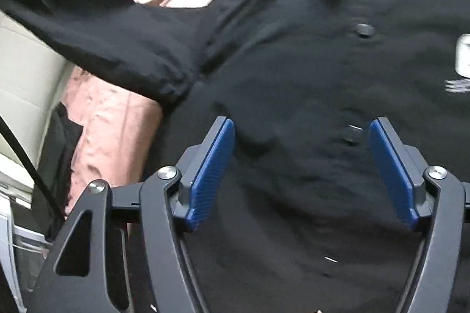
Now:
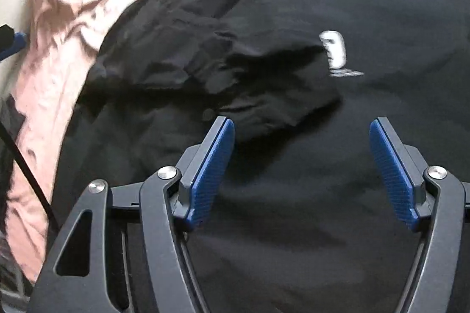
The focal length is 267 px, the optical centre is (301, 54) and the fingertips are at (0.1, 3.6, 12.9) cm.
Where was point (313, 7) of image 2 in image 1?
[437, 10]
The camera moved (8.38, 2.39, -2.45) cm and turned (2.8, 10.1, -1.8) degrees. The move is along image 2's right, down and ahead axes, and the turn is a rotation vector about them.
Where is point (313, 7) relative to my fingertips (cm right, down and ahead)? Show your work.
Match in image 1: (437, 10)
Lens distortion: too large to triangulate
Estimated depth ≈ 27.0 cm
Right of the camera = (x - centre x) · depth / focal length = (313 - 301) · 27.0 / 267 = 1.2 cm
Down from the camera = (y - centre y) · depth / focal length = (7 - 54) · 27.0 / 267 = -4.8 cm
From the fingertips = (right, down, depth) - fingertips = (1.2, -4.8, 27.0) - (0.1, 3.6, 12.9) = (1.1, -8.4, 14.1) cm
If I closed now, would that point be between the fingertips? no
